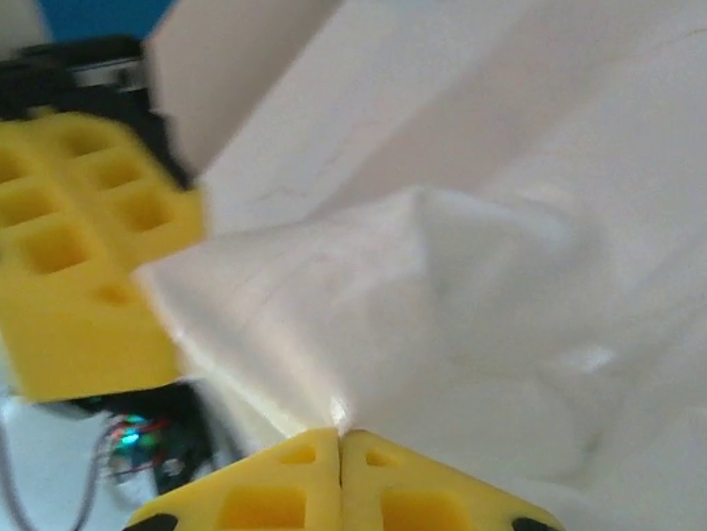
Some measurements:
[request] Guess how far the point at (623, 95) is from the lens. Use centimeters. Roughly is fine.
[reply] The depth is 33 centimeters.
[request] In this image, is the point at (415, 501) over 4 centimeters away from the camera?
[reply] Yes
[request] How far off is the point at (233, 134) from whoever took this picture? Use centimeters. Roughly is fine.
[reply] 73 centimeters or so.
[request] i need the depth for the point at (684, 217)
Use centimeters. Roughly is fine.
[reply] That's 28 centimeters.
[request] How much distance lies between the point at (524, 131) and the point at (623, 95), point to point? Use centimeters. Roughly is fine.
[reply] Just about 6 centimeters.
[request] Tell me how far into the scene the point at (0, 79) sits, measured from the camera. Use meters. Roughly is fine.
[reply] Around 0.12 meters.
